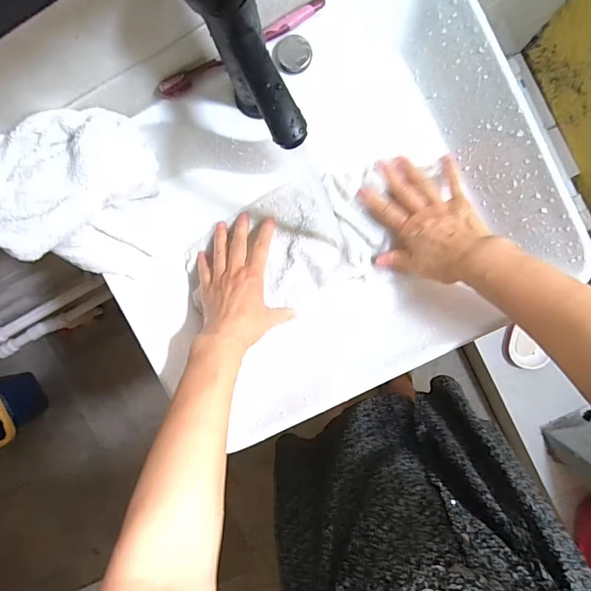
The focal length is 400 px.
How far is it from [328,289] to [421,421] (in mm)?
400

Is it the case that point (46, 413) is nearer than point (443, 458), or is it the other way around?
point (443, 458)

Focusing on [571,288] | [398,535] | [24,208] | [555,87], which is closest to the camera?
[571,288]

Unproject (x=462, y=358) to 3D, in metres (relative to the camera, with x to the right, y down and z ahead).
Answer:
(0.529, 0.199, 1.272)

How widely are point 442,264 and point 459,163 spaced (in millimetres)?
144

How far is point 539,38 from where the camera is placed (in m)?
0.90

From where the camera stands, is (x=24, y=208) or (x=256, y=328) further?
(x=256, y=328)

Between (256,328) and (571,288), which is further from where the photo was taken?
(256,328)

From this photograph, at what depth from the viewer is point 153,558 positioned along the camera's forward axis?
0.29 metres

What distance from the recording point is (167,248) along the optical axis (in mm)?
527

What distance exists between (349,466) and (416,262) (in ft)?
1.38

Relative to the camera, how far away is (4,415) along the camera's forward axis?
1184 mm

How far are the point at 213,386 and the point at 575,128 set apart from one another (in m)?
1.01

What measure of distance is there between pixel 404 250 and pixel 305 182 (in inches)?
5.99

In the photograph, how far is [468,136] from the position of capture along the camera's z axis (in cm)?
46.6

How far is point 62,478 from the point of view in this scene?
1588 millimetres

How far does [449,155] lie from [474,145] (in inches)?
1.33

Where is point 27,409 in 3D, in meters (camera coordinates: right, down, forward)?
(-0.943, 0.402, 1.419)

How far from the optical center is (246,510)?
1.47m

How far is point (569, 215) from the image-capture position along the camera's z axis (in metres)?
0.40

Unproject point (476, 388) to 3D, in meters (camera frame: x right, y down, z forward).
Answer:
(0.566, 0.290, 1.260)

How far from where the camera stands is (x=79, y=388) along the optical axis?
52.15 inches

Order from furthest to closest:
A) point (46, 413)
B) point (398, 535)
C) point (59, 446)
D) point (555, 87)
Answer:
point (59, 446)
point (46, 413)
point (555, 87)
point (398, 535)
